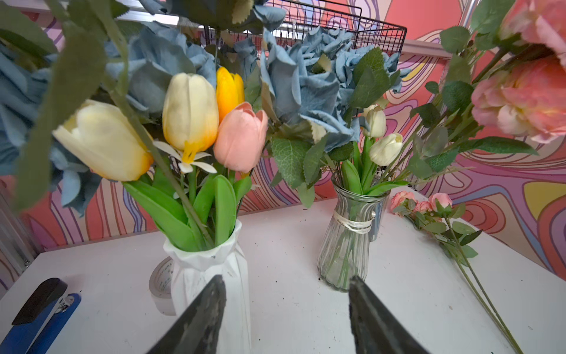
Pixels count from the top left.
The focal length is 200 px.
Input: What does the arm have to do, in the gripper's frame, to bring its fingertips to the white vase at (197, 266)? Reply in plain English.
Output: In gripper coordinates, the offset from the fingertips to the white vase at (197, 266) is 75 millimetres left, 56 millimetres down and 57 millimetres forward.
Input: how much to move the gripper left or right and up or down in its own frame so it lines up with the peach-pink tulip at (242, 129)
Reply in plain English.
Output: The sideways and vertical offset from the gripper's axis to the peach-pink tulip at (242, 129) is 27 millimetres left and 54 millimetres up.
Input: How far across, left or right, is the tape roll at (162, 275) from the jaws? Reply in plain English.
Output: In the left-right direction, the tape roll at (162, 275) is displaced from the claw by 229 millimetres left.
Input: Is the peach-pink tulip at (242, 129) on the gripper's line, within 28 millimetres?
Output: No
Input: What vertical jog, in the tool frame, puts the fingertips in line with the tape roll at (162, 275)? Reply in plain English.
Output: In the gripper frame, the vertical correction needed to align with the tape roll at (162, 275) is 240 millimetres down.
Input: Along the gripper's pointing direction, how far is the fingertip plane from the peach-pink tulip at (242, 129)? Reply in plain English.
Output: The along-axis distance from the fingertips to the peach-pink tulip at (242, 129) works out to 64 millimetres.
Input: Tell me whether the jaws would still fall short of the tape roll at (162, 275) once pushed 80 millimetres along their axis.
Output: Yes
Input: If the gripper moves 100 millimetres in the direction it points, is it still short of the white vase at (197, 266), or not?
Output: No
